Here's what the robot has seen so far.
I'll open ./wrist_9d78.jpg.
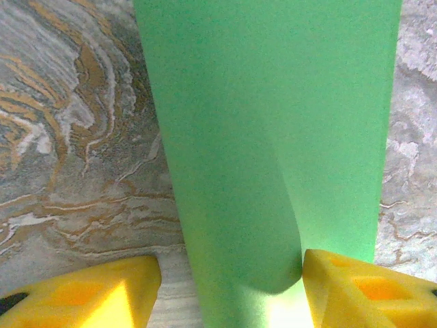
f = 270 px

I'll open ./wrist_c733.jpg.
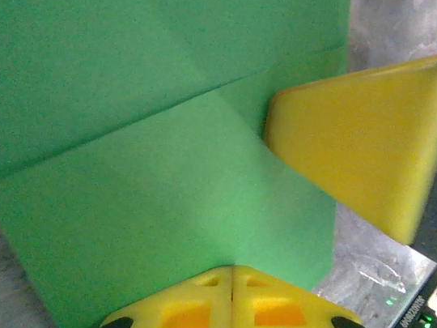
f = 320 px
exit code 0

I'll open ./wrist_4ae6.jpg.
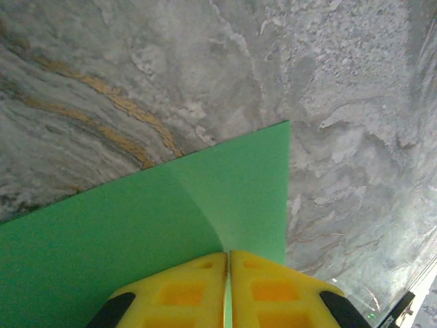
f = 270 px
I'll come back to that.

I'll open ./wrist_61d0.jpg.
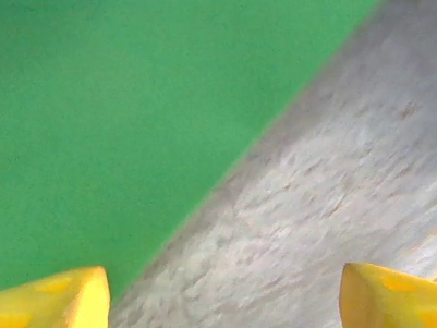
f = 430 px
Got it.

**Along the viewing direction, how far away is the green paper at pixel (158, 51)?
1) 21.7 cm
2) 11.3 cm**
2)

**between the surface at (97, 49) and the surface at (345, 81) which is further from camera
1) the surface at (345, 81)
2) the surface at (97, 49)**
1)

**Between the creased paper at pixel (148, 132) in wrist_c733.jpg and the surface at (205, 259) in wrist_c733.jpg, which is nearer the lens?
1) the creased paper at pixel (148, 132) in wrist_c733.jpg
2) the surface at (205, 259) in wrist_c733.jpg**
1)

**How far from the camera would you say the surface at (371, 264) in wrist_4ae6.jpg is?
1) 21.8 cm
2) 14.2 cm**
1)

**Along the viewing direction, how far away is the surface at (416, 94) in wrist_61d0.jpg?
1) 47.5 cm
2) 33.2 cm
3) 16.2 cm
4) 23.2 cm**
3)

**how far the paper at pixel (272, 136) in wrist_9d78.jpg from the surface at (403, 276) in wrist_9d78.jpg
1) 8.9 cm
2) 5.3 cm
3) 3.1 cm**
2)

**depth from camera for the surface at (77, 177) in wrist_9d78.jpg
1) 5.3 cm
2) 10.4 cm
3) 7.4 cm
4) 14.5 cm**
3)

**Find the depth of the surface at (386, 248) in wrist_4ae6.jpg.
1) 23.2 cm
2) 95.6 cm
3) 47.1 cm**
1)

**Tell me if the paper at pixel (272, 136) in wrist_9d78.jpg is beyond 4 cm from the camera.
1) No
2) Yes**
2)

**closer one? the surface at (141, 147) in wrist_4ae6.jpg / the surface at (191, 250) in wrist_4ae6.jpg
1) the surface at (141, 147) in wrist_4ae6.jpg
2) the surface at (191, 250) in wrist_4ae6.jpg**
1)

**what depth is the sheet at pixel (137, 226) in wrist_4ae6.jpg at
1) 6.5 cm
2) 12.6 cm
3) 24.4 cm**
1)

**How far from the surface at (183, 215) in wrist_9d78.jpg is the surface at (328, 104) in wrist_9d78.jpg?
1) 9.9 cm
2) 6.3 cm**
2)

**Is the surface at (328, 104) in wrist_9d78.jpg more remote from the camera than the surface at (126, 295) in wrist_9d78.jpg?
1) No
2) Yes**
2)

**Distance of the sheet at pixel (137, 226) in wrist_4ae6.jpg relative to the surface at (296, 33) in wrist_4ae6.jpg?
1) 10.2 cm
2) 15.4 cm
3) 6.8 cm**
3)

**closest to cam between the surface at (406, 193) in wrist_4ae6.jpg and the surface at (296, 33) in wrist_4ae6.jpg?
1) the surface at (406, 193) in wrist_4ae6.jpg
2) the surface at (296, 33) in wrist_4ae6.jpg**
2)

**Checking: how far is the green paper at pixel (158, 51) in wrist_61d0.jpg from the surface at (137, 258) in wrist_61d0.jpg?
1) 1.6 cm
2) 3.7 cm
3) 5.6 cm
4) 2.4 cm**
3)

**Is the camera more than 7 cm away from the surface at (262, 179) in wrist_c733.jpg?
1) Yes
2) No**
1)

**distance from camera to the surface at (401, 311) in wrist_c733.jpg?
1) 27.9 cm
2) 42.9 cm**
1)

